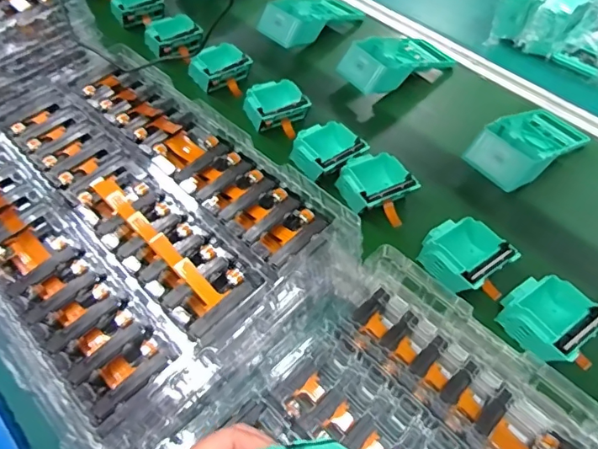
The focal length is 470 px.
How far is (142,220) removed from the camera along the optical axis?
420mm

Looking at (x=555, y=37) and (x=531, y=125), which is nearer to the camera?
(x=531, y=125)

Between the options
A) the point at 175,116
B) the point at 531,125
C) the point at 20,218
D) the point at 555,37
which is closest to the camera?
the point at 20,218

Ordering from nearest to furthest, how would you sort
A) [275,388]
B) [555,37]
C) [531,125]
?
1. [275,388]
2. [531,125]
3. [555,37]

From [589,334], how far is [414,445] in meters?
0.212

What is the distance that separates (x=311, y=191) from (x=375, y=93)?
0.319 meters

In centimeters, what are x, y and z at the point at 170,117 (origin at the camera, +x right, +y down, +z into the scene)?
(-13.4, -11.2, 49.9)

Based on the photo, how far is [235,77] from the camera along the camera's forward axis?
0.697 m

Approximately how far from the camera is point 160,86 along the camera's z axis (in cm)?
52.4

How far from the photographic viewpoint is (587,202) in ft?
1.967

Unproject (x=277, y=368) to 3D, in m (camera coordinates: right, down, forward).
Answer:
(-0.018, 0.121, 0.398)

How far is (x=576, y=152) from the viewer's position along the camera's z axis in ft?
2.142

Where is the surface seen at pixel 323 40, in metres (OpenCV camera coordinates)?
(0.042, -0.311, 0.807)

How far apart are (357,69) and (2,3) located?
1.444ft

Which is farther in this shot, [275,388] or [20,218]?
[20,218]

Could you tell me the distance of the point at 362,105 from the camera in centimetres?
71.2

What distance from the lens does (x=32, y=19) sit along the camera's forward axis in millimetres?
515

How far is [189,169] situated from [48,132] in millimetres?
167

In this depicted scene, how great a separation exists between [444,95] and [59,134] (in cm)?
56.6

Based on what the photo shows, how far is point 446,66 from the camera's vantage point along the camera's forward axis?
0.749m

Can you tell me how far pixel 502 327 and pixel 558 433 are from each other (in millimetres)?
120

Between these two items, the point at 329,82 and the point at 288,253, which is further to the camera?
the point at 329,82

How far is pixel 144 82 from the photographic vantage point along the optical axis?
54.1cm
